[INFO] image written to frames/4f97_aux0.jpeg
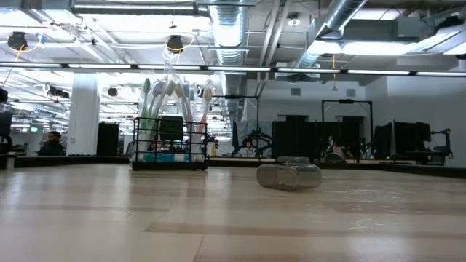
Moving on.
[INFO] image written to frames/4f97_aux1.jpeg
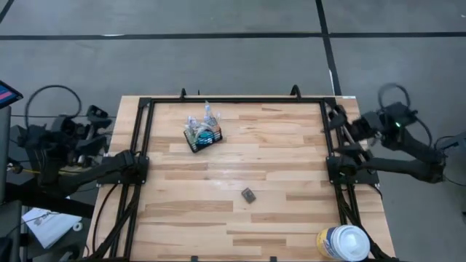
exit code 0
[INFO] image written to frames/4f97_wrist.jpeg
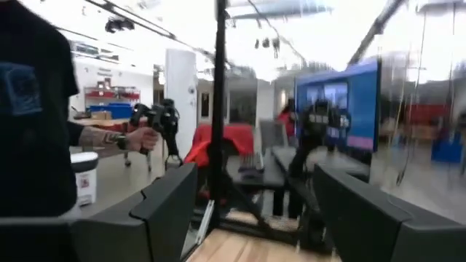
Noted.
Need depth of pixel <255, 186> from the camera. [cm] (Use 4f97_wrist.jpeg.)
roughly 123 cm
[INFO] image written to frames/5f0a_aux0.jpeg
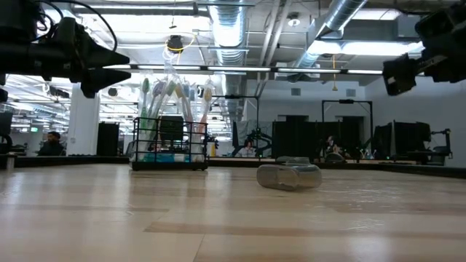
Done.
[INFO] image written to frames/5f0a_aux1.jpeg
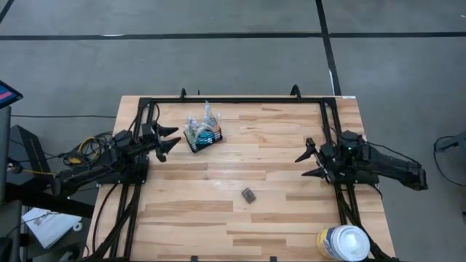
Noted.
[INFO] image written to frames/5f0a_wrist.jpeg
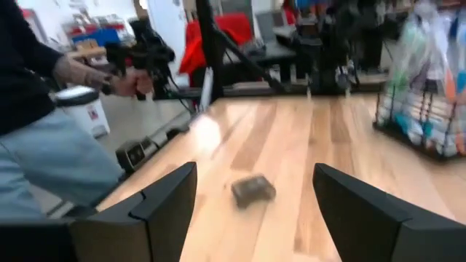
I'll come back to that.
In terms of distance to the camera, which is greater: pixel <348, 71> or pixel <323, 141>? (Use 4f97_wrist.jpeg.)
pixel <348, 71>
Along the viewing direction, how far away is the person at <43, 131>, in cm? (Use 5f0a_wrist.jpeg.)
roughly 57 cm
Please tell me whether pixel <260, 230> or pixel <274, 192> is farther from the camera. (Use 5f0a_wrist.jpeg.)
pixel <274, 192>
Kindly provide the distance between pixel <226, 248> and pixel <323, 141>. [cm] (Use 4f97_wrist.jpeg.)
roughly 47 cm
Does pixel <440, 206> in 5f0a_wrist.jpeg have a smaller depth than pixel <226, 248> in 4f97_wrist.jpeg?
yes
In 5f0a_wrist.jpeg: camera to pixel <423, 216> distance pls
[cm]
roughly 6 cm
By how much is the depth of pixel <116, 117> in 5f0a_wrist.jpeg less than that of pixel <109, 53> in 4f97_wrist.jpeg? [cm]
123 cm
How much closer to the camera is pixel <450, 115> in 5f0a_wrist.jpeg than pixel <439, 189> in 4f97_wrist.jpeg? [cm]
336 cm
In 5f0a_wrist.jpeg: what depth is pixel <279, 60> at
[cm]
roughly 113 cm
